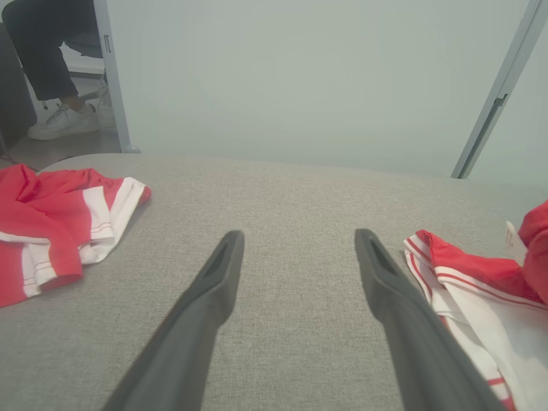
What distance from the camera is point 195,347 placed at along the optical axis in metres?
0.067

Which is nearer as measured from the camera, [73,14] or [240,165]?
[240,165]

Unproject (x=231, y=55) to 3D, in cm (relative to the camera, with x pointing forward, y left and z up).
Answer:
(69.1, 9.9, 35.7)

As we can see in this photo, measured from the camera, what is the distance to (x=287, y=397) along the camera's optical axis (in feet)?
0.606

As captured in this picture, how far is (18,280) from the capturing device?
23.6cm

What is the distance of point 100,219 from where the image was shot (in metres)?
0.282

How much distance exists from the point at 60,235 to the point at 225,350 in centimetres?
17.6

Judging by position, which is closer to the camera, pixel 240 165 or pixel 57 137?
pixel 240 165

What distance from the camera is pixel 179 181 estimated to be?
402 mm

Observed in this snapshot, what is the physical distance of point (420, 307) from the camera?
6.5 cm

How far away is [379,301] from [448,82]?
33.29 inches

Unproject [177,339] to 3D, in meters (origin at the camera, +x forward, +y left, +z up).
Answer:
(0.066, 0.022, -0.031)

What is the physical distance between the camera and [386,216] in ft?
1.173

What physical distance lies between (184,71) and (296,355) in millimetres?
710

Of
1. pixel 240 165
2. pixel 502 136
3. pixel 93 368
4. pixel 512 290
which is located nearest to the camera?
pixel 93 368

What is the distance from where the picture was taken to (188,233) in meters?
0.304

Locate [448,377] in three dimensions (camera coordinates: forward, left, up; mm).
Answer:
(49, -34, -34)

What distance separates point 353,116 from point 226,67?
34.8 centimetres

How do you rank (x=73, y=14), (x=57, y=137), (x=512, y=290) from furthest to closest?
1. (x=57, y=137)
2. (x=73, y=14)
3. (x=512, y=290)

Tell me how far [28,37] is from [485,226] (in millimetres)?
1679

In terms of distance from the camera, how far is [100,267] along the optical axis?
0.859 feet

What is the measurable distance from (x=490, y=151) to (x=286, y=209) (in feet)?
2.678

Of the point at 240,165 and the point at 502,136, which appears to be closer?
the point at 240,165
